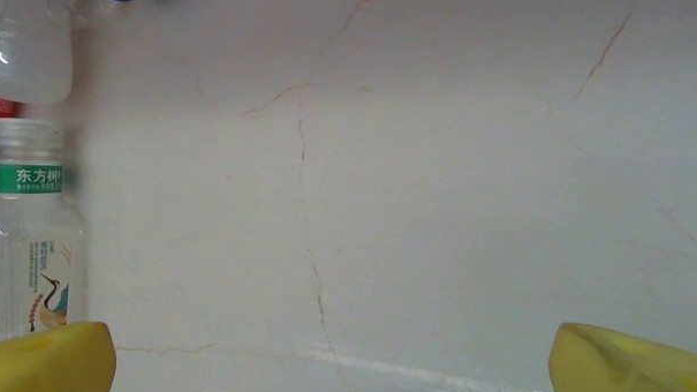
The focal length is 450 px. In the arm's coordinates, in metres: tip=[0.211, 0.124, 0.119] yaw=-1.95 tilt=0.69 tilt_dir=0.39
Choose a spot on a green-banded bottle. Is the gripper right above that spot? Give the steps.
Green-banded bottle: pixel (28, 241)
Going straight down, the gripper lands at: (459, 268)
Error right in the picture ≈ -0.260 m
Error up in the picture ≈ -0.002 m
Picture right, in the arm's axes = (cos(yaw), sin(yaw)) = (cos(-1.95), sin(-1.95)) = (-0.370, -0.929)
Picture up, in the arm's axes = (-sin(yaw), cos(yaw)) = (0.929, -0.370)
Move = error right × picture right + error up × picture up = -0.260 × (-0.370, -0.929) + (-0.002) × (0.929, -0.370) = (0.094, 0.242) m
New position = tip + move = (0.211, 0.124) + (0.094, 0.242) = (0.305, 0.366) m
Distance to move = √(0.094² + 0.242²) = 0.260 m
Lined up (within 0.02 m)? 0.260 ≥ 0.02, so no
